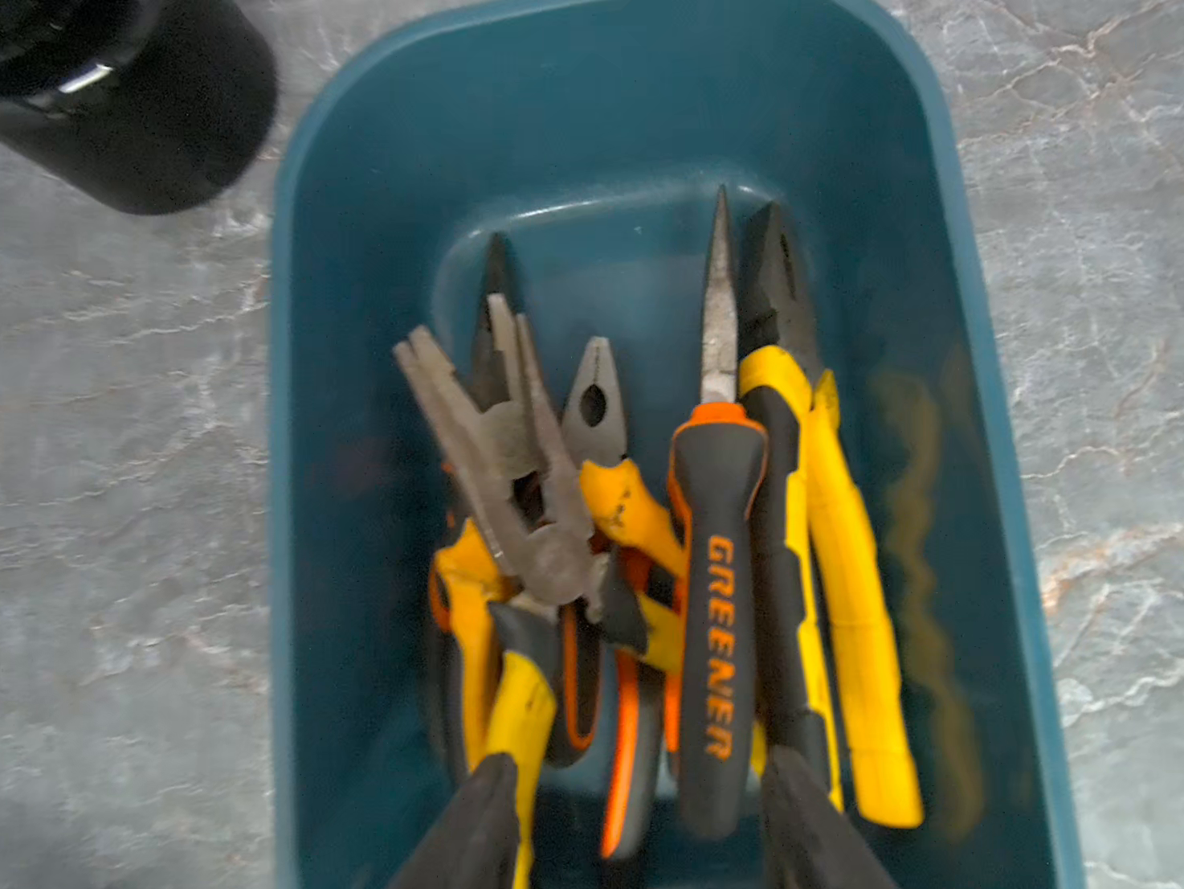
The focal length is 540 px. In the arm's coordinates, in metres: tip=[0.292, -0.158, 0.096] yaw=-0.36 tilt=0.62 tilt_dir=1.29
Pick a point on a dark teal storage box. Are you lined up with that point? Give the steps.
Dark teal storage box: at (285, 419)
Where the gripper would land, going straight down: (639, 691)
Error right in the image ~ -0.082 m
Error up in the image ~ 0.066 m
Image right, in the arm's axes = (cos(yaw), sin(yaw)) = (cos(-0.36), sin(-0.36)) = (0.936, -0.352)
Image up, in the arm's axes = (-sin(yaw), cos(yaw)) = (0.352, 0.936)
Move = error right * image right + error up * image up = -0.082 * (0.936, -0.352) + 0.066 * (0.352, 0.936) = (-0.054, 0.091) m
Goal = tip + move = (0.292, -0.158) + (-0.054, 0.091) = (0.238, -0.067) m
Distance to move = sqrt((-0.054)**2 + 0.091**2) = 0.106 m
Lined up (within 0.02 m)? 0.106 >= 0.02, so no
